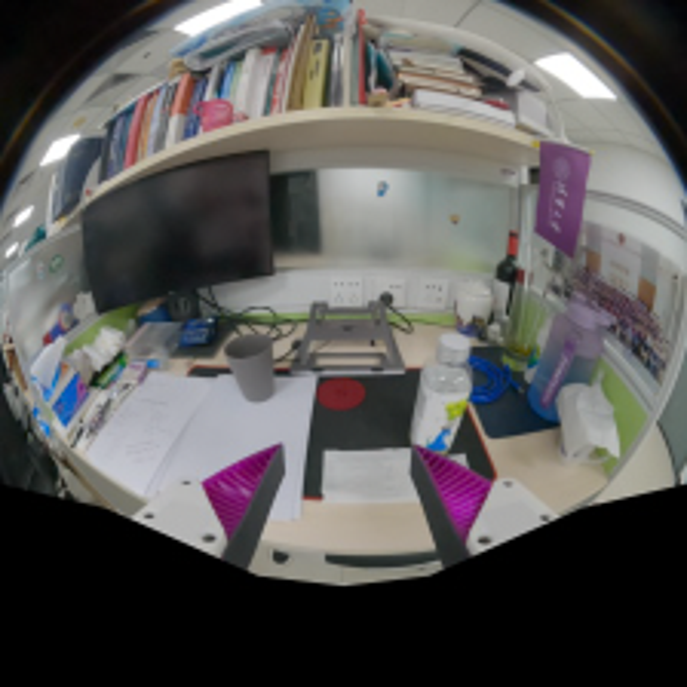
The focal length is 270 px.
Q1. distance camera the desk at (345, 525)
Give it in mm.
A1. About 267 mm.

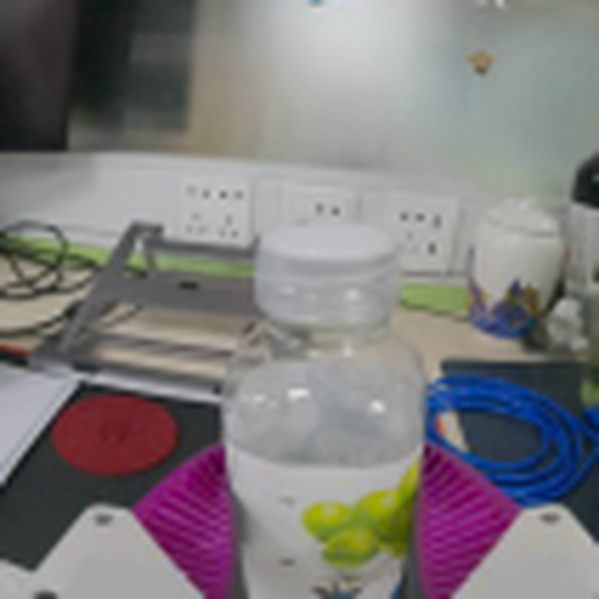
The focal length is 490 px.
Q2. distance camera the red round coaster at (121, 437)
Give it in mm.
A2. About 308 mm.

